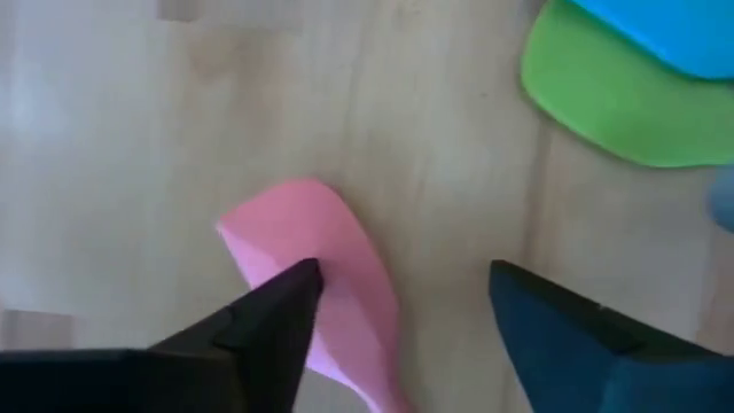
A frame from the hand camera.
Operator: How do I get my jaws over to the pink spatula? Need all three directions.
a. left by 2.7 cm, up by 2.3 cm, back by 1.6 cm
b. left by 2.7 cm, down by 2.3 cm, back by 1.6 cm
c. right by 2.7 cm, down by 2.3 cm, back by 1.6 cm
d. right by 2.7 cm, up by 2.3 cm, back by 1.6 cm
Robot: a
